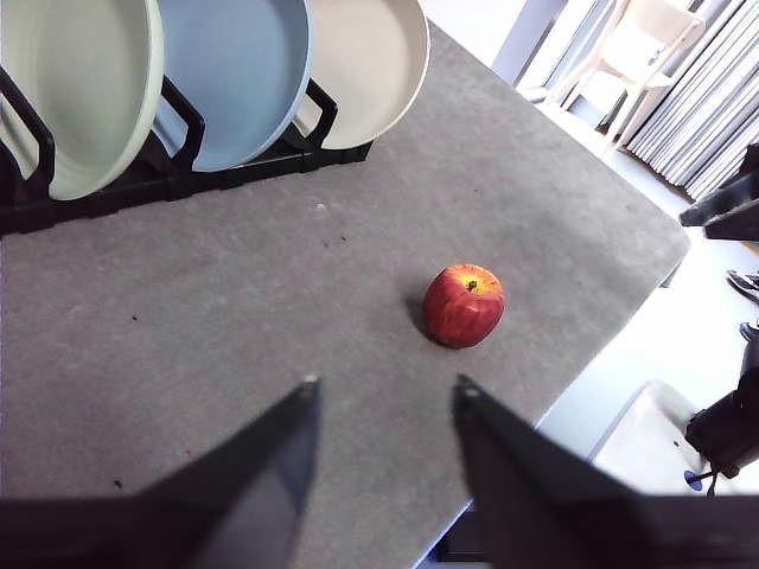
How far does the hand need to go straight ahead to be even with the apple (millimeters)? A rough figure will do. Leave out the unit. 310
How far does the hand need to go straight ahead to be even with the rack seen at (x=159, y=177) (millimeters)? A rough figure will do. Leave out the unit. 361
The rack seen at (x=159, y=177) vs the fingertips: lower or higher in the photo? higher
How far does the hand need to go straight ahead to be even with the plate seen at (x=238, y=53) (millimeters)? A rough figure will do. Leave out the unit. 415
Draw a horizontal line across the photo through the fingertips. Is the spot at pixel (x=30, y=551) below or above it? below
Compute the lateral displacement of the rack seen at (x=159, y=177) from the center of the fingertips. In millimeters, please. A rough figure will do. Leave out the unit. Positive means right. -200
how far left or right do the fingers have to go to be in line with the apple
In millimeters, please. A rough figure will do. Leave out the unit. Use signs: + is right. +66
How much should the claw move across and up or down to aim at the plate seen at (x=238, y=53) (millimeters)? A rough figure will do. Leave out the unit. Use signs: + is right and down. -134, -97
